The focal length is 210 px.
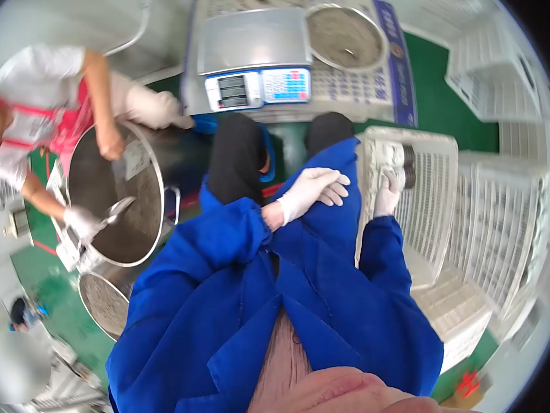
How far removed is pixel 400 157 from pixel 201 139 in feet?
3.01

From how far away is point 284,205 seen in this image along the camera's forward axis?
390 mm

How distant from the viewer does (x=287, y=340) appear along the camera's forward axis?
218 millimetres

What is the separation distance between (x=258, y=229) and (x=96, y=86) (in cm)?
58.5

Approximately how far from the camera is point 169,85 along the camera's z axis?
2.457 ft

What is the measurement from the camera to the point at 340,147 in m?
0.45

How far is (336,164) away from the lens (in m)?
0.44

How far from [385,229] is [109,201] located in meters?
1.04

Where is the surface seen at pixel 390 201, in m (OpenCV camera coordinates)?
(0.301, -0.014, 0.490)

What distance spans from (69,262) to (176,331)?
1041mm

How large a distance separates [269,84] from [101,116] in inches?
18.96

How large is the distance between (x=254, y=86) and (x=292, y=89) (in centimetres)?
10.3

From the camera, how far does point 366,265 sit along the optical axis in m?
0.49

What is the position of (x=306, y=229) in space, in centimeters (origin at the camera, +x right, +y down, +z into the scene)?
(6.6, 4.7, 43.1)

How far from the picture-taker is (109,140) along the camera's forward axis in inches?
16.96

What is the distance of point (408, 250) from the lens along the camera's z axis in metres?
0.98

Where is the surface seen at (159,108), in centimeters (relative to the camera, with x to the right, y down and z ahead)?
(-33.4, -29.5, 50.8)

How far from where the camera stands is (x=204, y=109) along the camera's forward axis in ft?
1.83
